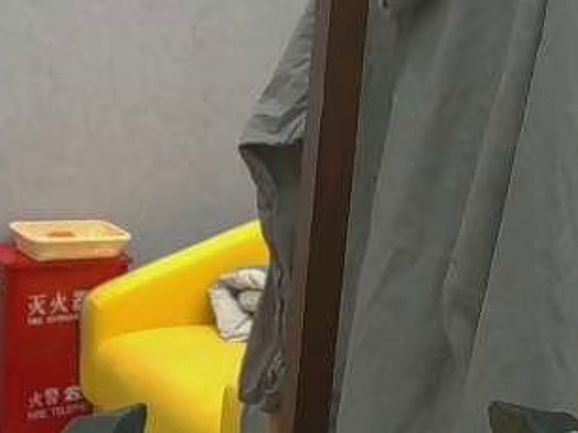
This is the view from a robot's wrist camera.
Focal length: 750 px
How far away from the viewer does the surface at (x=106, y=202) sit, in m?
The camera is 2.066 meters from the surface at (x=106, y=202).

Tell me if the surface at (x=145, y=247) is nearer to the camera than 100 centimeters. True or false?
False.

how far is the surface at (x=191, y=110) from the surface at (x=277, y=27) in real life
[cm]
It's about 41.5 centimeters.

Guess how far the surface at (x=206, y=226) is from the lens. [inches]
Around 88.7 inches.

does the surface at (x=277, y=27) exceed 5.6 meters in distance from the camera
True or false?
False.

